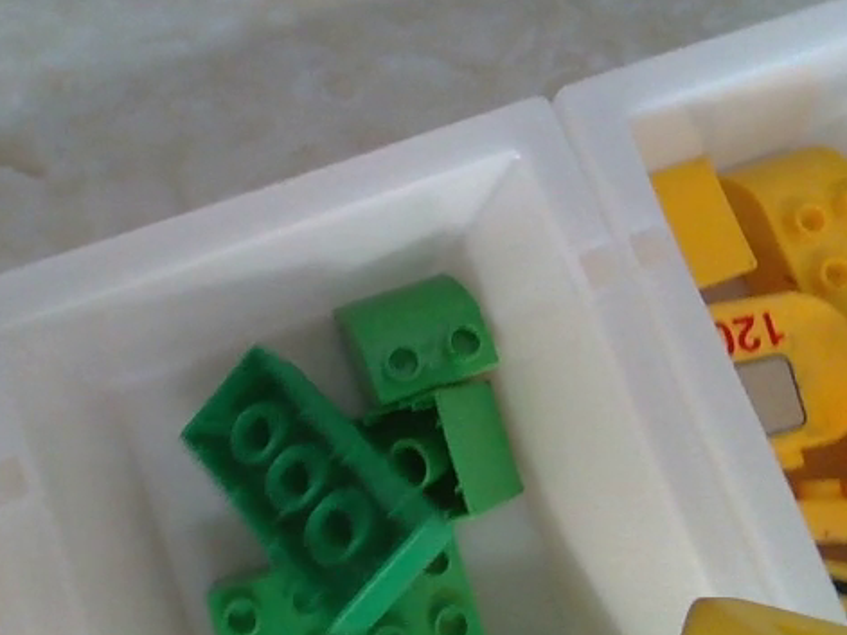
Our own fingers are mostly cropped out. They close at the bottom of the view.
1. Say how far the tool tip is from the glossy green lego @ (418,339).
about 9.3 centimeters
